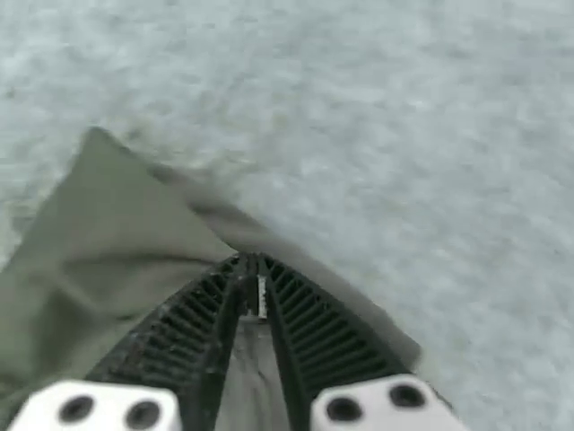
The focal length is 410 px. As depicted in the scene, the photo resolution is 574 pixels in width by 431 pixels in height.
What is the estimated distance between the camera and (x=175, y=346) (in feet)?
0.300

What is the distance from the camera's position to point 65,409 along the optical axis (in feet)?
0.243

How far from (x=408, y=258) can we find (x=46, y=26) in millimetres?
187

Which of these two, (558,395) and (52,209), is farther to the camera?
(558,395)

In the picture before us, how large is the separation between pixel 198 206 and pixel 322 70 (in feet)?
0.259

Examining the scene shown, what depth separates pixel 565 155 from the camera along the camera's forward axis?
0.655 feet

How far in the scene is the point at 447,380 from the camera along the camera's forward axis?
0.217m

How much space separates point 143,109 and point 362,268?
122mm

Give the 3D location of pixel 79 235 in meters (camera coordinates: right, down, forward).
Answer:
(-0.081, 0.010, 0.164)

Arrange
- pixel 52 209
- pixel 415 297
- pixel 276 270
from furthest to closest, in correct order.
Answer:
pixel 415 297 → pixel 52 209 → pixel 276 270

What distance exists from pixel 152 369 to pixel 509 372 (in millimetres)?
209

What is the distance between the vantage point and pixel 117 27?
0.542ft

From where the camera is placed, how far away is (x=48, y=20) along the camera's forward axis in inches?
6.39

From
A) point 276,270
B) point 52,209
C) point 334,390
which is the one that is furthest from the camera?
point 52,209

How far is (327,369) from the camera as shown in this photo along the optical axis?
87mm

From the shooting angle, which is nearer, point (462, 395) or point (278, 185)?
point (278, 185)

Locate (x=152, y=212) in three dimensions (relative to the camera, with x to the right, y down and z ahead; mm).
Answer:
(-53, 1, 167)

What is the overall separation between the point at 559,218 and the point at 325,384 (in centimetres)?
18.3

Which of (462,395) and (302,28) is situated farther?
(462,395)

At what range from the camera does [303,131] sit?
0.180 metres

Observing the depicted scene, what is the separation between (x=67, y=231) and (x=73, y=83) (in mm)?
60

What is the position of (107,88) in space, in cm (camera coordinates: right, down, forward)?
(-7.2, -5.0, 16.9)

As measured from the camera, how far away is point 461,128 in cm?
18.9
